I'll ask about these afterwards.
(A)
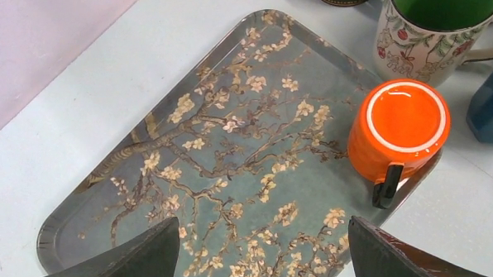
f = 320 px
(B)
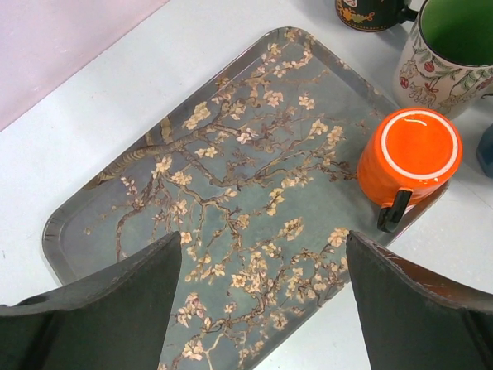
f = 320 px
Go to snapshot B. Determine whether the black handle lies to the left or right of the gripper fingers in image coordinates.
right
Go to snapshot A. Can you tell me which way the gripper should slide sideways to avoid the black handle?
left
